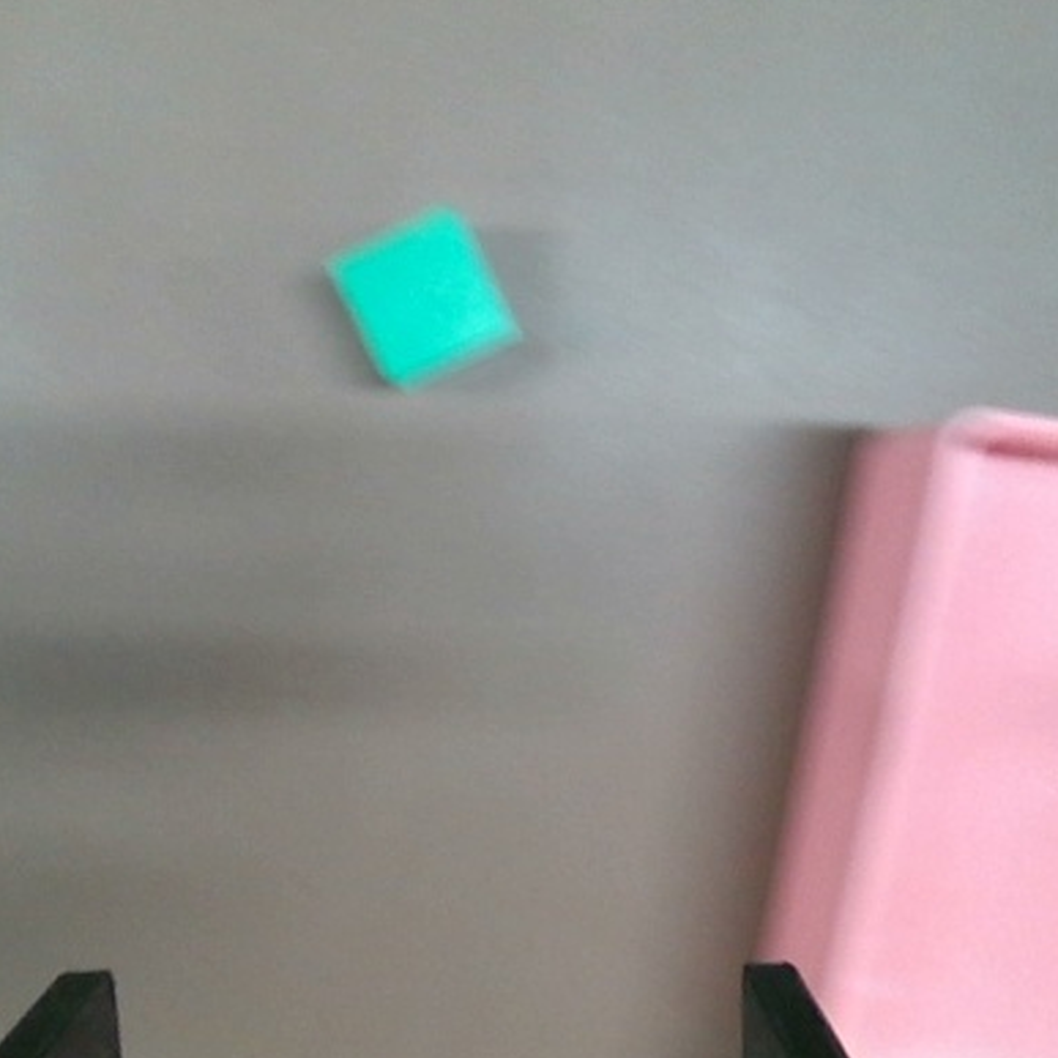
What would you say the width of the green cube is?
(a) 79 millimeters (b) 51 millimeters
(b)
